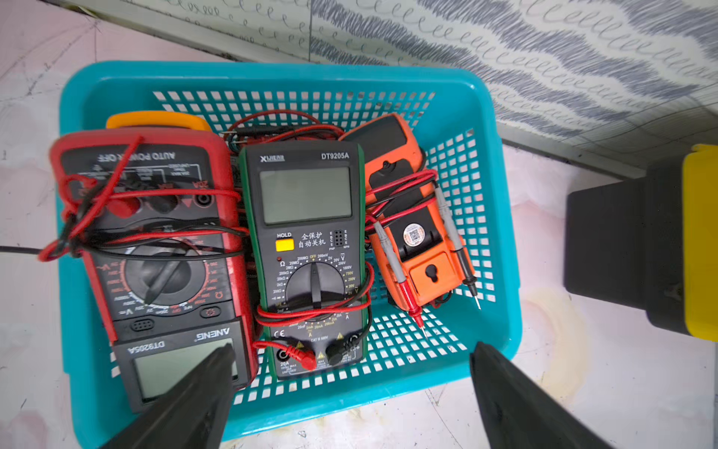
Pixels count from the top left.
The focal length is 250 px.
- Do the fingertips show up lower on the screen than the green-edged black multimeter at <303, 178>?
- Yes.
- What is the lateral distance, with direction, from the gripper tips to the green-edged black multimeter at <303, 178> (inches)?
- My estimate is 1.4 inches to the left.
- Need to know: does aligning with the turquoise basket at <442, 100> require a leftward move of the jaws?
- no
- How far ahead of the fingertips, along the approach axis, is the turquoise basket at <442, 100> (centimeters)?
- 22.0 centimeters ahead.
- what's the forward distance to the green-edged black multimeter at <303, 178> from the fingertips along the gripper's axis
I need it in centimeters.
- Looks like 10.9 centimeters.
